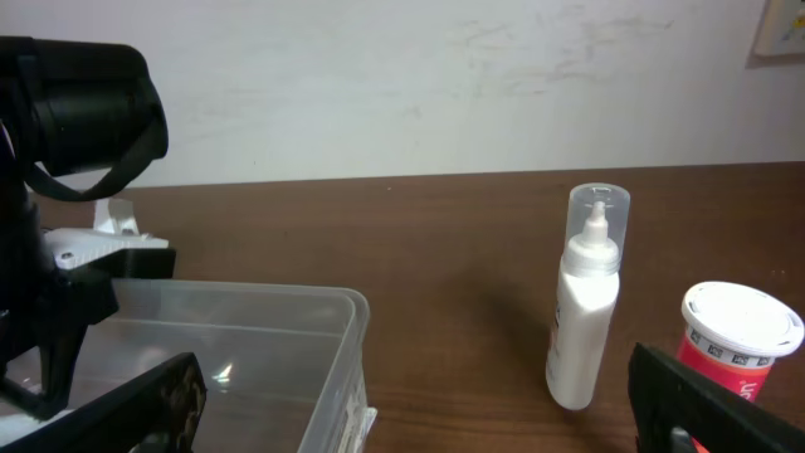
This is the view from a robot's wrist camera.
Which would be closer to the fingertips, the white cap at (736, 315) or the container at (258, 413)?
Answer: the white cap
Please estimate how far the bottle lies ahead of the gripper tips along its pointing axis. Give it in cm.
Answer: 12 centimetres
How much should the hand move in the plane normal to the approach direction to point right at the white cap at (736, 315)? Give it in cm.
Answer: 15 centimetres to the right; 4 centimetres down
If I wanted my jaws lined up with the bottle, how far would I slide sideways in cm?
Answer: 10 centimetres to the right
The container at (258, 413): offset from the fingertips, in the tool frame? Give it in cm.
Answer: 10 centimetres to the left; 17 centimetres down; 13 centimetres forward
